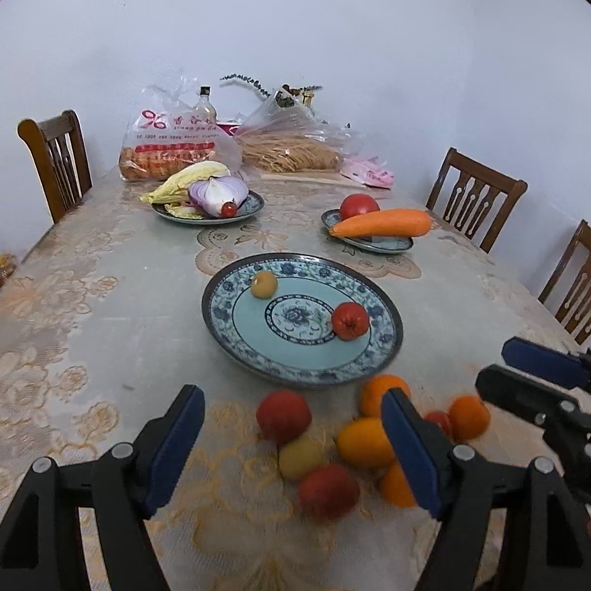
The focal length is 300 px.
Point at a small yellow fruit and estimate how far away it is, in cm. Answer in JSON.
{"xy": [302, 456], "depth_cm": 15.1}
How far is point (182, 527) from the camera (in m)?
0.122
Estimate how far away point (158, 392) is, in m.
0.188
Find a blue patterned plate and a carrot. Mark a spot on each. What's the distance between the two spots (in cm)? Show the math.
Blue patterned plate: pixel (282, 338), depth ~ 24.1 cm
Carrot: pixel (405, 223), depth ~ 40.3 cm
Offset across the image ~ 23.1 cm
Depth offset = 40.3 - 24.1 = 16.2 cm
Distance = sqrt(offset across the image**2 + depth offset**2) = sqrt(23.1**2 + 16.2**2) = 28.2 cm
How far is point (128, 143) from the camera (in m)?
0.501
